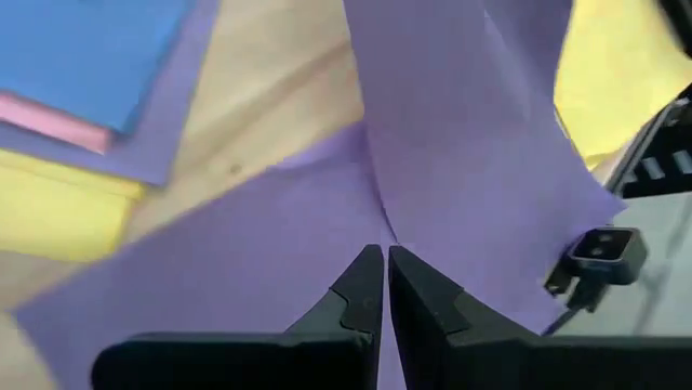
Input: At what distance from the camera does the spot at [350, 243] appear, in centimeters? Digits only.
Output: 24.6
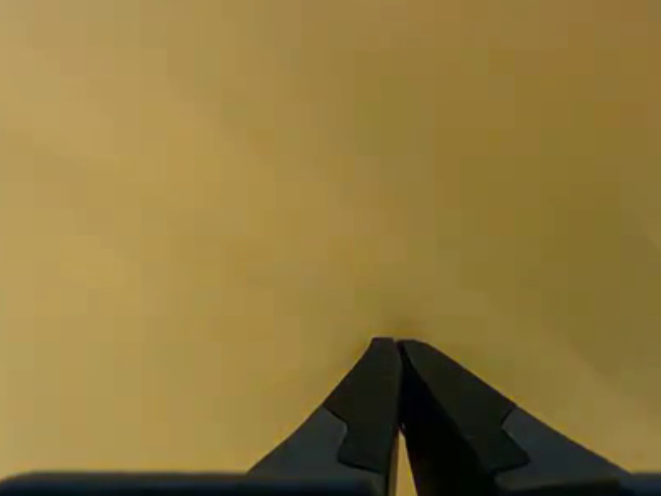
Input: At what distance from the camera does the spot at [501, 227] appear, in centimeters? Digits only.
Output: 9.4
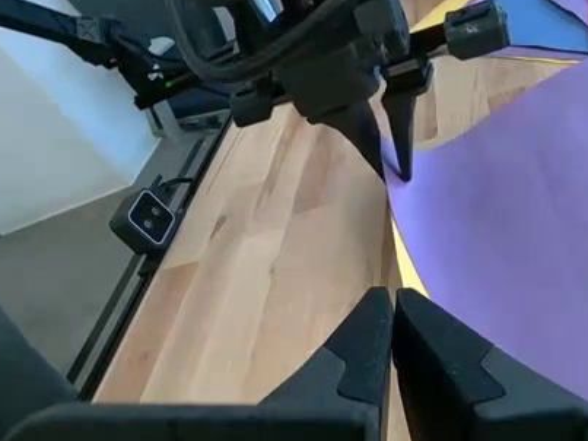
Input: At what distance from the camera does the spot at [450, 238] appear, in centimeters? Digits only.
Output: 29.4
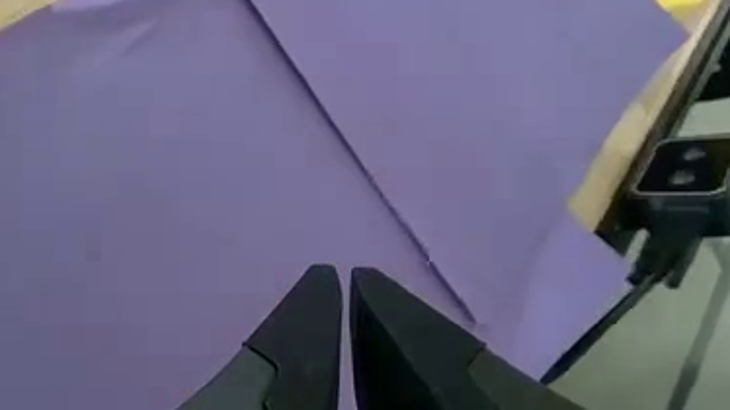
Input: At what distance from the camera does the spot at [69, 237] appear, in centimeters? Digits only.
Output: 17.9
